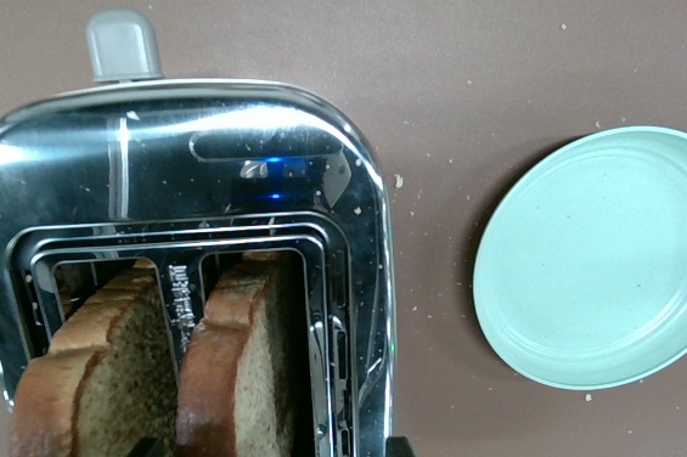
- If someone wants the gripper to back off from the slice located at (x=99, y=393), which way, left or right, should they move it in the camera's view?
- Right.
- Should the camera pan left to bring the mint-green plate located at (x=583, y=270) to the centre of the shot?
- No.
- From the camera's view, which side of the slice located at (x=99, y=393), left or right, is farther from the gripper?
- Left.
- If this photo were rotated 180 degrees, which would then sit nearer the bottom edge, the slice located at (x=99, y=393) or the toaster located at (x=180, y=176)?
- The toaster.
